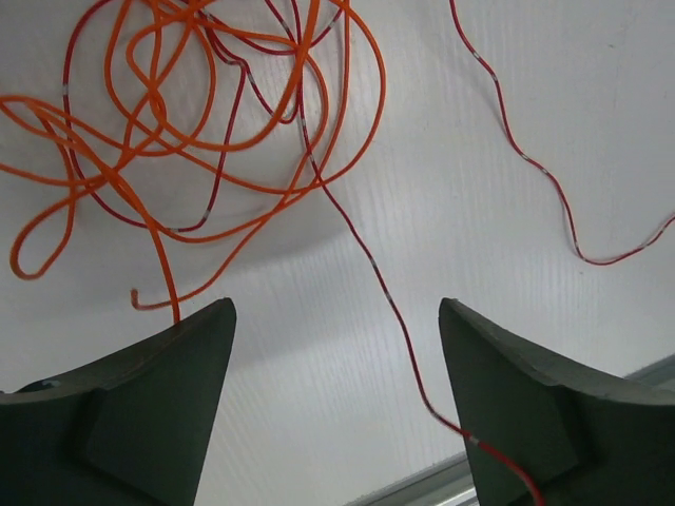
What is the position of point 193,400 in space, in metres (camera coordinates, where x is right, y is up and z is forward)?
(-0.034, -0.034, 0.108)

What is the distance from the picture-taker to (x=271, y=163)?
16.8 centimetres

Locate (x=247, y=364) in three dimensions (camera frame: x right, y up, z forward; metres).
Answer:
(-0.039, -0.047, 0.203)

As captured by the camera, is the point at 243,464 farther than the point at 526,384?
Yes

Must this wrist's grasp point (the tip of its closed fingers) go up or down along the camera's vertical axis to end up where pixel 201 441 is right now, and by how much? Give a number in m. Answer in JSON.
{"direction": "down", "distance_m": 0.031}

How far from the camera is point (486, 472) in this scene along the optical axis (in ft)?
0.325

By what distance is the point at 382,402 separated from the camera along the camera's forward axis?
236mm

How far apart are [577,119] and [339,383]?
181 mm

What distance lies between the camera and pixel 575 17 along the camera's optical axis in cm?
17.6

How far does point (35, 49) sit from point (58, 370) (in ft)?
0.414

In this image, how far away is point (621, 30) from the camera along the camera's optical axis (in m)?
0.184

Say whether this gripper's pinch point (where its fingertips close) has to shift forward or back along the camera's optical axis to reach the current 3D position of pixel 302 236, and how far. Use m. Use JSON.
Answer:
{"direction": "forward", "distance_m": 0.035}

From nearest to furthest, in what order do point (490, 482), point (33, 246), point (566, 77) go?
point (490, 482), point (33, 246), point (566, 77)

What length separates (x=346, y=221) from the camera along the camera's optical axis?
18.7 cm

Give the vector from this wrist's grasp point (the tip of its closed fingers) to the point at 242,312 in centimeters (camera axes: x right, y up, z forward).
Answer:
(-3.7, -0.3, 4.2)

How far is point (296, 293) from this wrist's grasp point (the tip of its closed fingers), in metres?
0.047

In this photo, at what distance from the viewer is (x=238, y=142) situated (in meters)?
0.162

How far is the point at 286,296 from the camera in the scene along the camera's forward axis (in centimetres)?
19.4

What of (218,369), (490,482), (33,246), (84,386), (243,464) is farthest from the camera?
(243,464)

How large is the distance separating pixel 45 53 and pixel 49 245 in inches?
2.68

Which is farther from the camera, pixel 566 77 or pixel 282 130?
pixel 566 77

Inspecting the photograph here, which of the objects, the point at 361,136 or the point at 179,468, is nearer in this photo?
the point at 179,468

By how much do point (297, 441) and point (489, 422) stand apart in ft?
0.517

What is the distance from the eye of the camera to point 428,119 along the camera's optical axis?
0.583 feet

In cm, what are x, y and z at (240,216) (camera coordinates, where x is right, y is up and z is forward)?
(-3.6, 2.2, 17.3)

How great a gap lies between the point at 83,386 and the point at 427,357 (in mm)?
189

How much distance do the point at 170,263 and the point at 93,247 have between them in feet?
0.095
